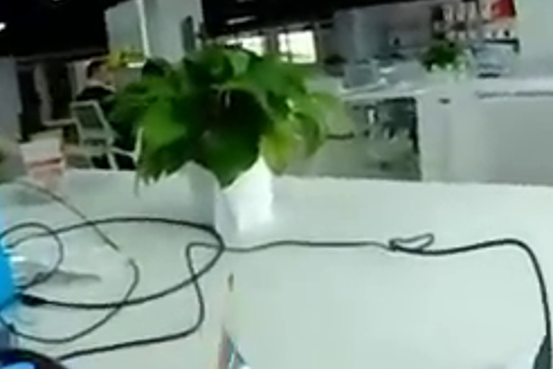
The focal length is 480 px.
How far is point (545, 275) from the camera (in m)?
0.47
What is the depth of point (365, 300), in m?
0.51
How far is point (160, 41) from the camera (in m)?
5.61
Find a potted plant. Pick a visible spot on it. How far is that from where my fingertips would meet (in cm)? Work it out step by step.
Where the fingertips would meet: at (281, 364), depth ≈ 12.8 cm
Potted plant: at (228, 115), depth ≈ 69.1 cm
Forward = object depth − fingertip depth = 69.1 − 12.8 = 56.3 cm
Right of the fingertips ≈ -3.1 cm
Down from the fingertips ≈ -13.4 cm
Distance = √(forward² + right² + down²) = √(56.3² + (-3.1)² + (-13.4)²) = 58.0 cm
